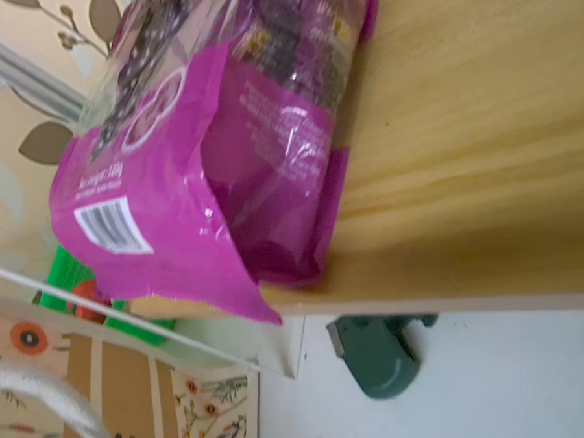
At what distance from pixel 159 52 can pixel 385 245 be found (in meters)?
0.115

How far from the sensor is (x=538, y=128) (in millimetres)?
139

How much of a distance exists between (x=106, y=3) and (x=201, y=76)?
472 mm

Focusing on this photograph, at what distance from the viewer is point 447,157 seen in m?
0.153

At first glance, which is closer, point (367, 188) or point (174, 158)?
point (174, 158)

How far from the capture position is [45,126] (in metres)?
0.642

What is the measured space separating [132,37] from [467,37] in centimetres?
14.6

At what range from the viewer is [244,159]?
0.475 ft

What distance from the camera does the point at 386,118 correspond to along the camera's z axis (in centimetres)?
17.6

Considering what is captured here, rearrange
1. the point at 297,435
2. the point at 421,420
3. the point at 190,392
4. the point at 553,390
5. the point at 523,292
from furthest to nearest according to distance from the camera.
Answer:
the point at 190,392
the point at 297,435
the point at 421,420
the point at 553,390
the point at 523,292

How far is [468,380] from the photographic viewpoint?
284 millimetres

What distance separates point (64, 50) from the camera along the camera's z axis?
58.2 cm

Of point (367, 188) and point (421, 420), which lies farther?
point (421, 420)

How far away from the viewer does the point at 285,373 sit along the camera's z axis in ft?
1.211

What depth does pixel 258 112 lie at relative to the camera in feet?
0.490

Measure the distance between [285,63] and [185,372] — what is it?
0.998ft

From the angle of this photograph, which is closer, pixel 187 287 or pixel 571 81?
pixel 571 81

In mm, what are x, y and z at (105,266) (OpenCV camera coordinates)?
(-89, 21, 195)

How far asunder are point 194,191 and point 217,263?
2.4 cm

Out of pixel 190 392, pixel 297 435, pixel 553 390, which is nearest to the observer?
pixel 553 390

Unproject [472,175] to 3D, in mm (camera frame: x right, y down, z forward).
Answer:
(50, -12, 145)

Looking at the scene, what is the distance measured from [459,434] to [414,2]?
216 mm

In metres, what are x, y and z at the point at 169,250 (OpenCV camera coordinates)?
(-0.043, 0.011, 0.149)
